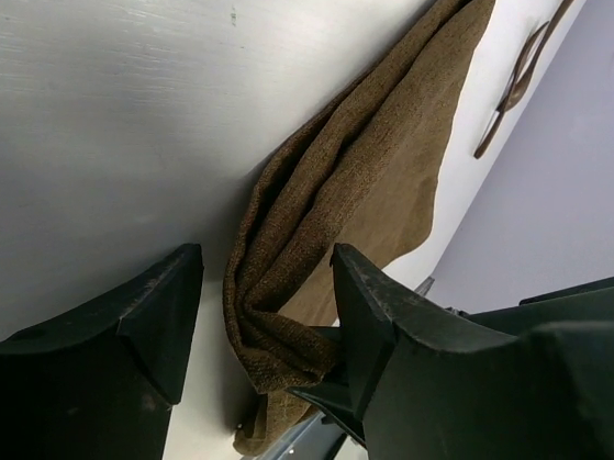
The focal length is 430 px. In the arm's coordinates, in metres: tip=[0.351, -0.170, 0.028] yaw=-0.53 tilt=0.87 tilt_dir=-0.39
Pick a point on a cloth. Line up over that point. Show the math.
Cloth: at (352, 179)
Where the gripper would land: (266, 249)
Error right in the picture ≈ 0.042 m
Error up in the picture ≈ 0.007 m
Picture right, in the arm's axes = (cos(yaw), sin(yaw)) = (cos(-0.53), sin(-0.53)) = (0.863, -0.506)
Picture up, in the arm's axes = (-sin(yaw), cos(yaw)) = (0.506, 0.863)
Move = error right × picture right + error up × picture up = 0.042 × (0.863, -0.506) + 0.007 × (0.506, 0.863) = (0.040, -0.015) m
Target = tip + move = (0.351, -0.170) + (0.040, -0.015) = (0.391, -0.185) m
Distance to move = √(0.040² + (-0.015)²) = 0.043 m
Already lined up (within 0.02 m)? 0.043 ≥ 0.02, so no
